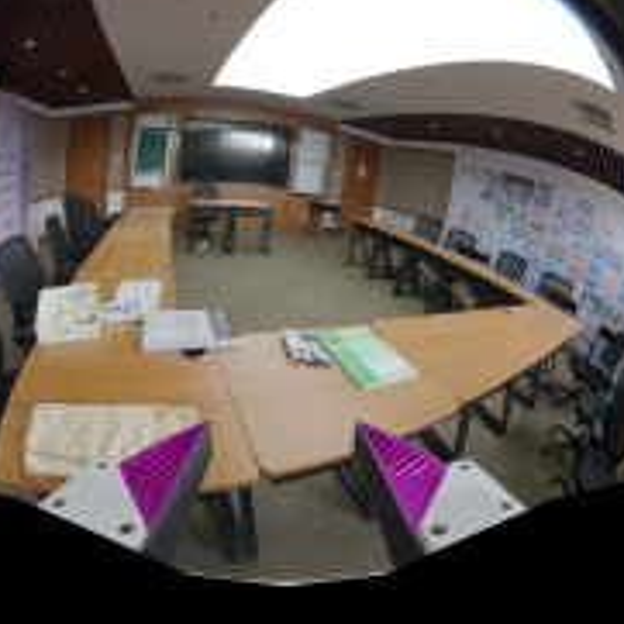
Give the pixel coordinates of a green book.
363,356
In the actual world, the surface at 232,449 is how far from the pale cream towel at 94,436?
approx. 0.27 metres
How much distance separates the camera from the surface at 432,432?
approx. 1.65 metres
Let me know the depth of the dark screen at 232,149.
approx. 5.15 metres
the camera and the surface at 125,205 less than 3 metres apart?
no
